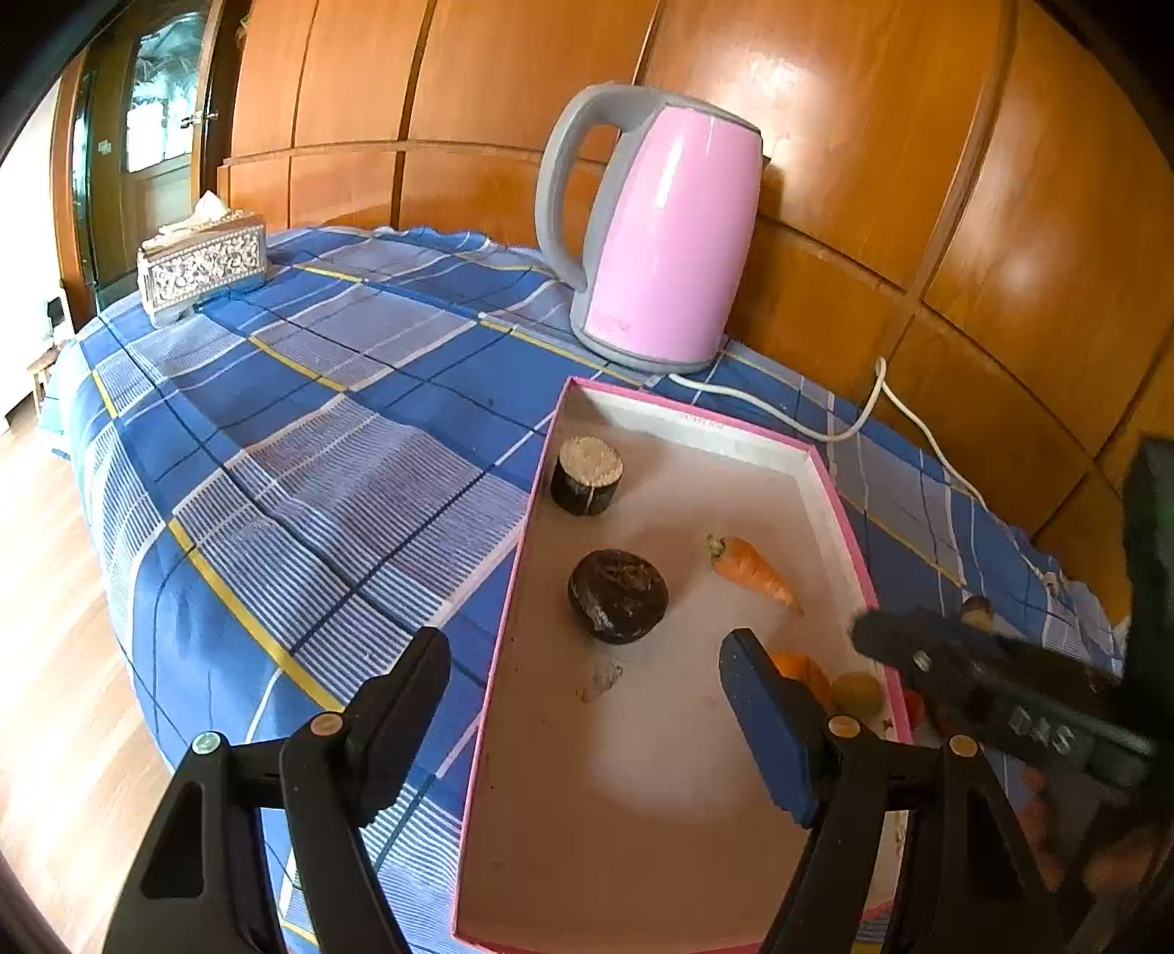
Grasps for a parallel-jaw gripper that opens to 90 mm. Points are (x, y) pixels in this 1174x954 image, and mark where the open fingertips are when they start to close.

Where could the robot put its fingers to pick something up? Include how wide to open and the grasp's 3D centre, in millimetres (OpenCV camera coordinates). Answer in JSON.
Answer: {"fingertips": [[724, 531], [761, 621]], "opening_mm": 60, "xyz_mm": [85, 34, 230]}

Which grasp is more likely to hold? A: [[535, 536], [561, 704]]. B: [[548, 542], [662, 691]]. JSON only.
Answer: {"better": "B", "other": "slips"}

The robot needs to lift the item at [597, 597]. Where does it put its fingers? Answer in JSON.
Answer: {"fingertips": [[547, 575], [677, 638]]}

